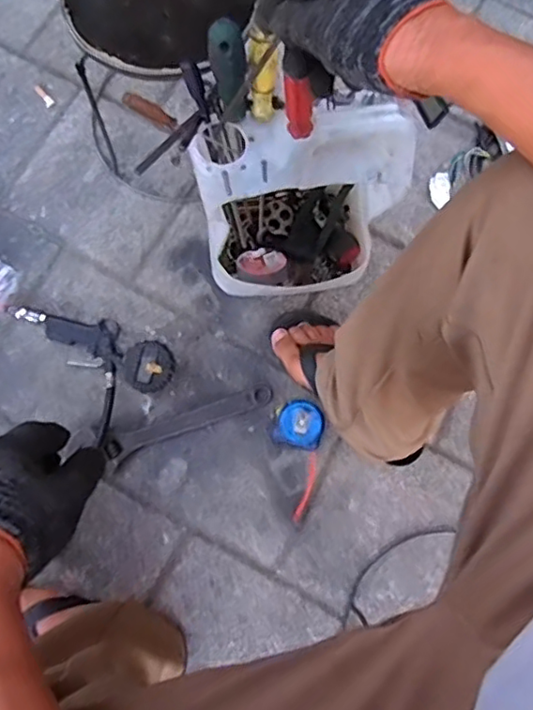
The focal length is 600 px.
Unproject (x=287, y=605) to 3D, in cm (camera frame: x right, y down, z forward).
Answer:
(2.8, 32.6, 82.9)

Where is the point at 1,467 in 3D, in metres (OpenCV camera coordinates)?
(-0.165, 0.069, 0.386)

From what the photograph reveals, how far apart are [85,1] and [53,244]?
0.365 meters

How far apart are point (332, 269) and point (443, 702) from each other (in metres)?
0.608

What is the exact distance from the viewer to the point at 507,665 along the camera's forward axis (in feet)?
1.182

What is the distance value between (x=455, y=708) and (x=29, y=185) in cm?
86.5

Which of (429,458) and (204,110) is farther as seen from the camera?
(429,458)

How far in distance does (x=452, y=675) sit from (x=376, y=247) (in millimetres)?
652

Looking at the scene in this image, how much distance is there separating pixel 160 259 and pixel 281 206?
0.200 metres

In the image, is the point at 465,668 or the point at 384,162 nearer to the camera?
the point at 465,668

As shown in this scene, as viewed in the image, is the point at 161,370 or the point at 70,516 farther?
the point at 161,370

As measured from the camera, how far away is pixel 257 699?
38.3 centimetres

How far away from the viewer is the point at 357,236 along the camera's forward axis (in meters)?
0.883

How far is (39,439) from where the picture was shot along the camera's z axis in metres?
0.462

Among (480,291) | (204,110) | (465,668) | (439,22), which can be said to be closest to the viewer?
(439,22)

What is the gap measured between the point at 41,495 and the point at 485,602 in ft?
0.966

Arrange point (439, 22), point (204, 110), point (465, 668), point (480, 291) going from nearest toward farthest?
point (439, 22) < point (465, 668) < point (480, 291) < point (204, 110)

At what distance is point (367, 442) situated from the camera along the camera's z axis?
0.776 metres

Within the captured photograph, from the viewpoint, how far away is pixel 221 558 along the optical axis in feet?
2.746

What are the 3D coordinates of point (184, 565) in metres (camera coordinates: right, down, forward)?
(-0.109, 0.276, 0.835)

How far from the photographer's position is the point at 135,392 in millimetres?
866

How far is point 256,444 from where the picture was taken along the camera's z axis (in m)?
0.864

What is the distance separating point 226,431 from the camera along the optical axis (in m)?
0.866
